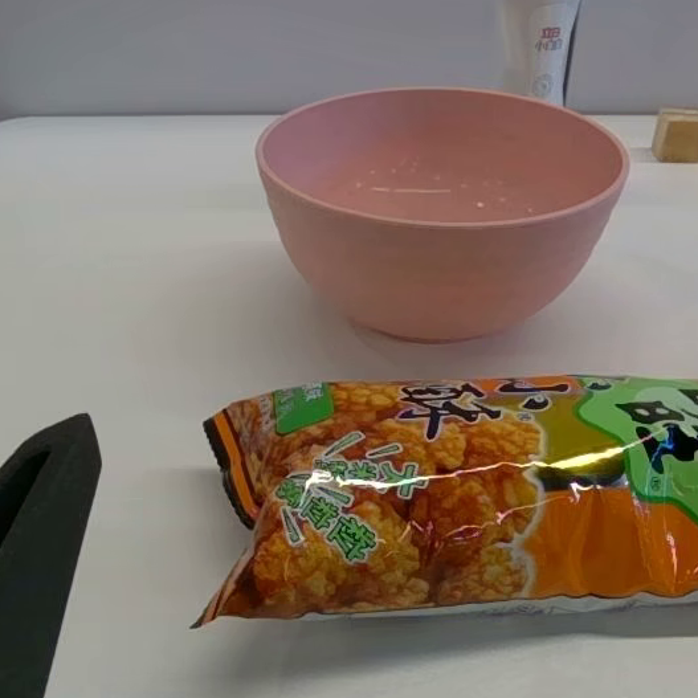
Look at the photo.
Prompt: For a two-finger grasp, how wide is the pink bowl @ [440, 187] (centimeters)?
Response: 12.5 centimeters.

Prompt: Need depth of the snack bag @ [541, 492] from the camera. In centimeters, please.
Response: 23.3 centimeters.

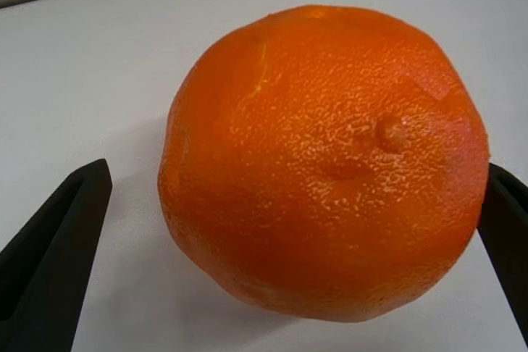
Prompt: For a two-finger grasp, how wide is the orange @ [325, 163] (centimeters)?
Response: 6.2 centimeters.

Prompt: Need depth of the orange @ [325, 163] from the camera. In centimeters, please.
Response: 7.8 centimeters.

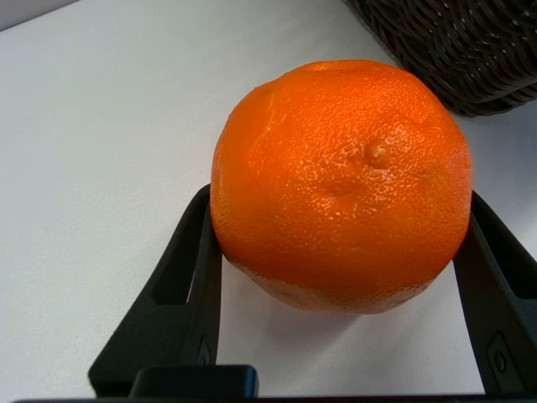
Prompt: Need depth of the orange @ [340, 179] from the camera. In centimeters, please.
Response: 7.6 centimeters.

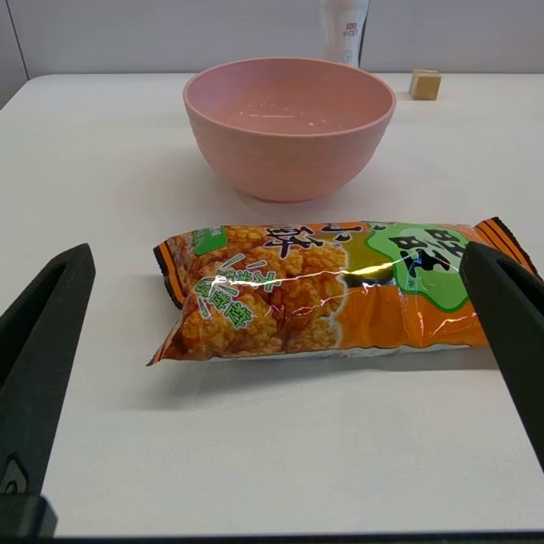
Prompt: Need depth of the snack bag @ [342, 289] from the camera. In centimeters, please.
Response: 23.3 centimeters.

